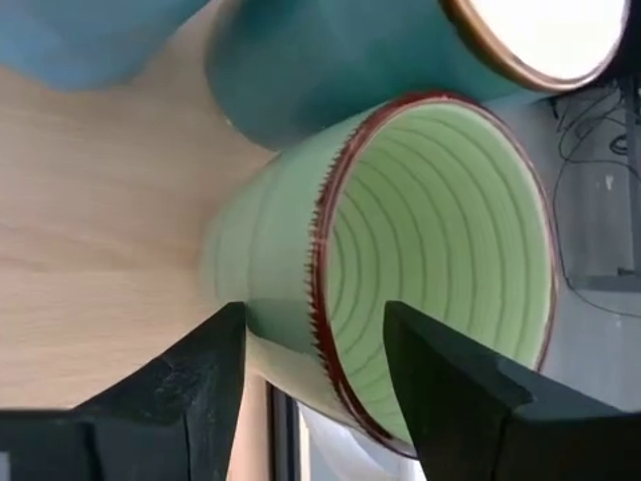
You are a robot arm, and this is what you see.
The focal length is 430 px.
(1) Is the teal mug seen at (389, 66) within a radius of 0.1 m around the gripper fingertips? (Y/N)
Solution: Y
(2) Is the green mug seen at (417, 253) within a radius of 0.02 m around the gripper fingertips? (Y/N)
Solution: N
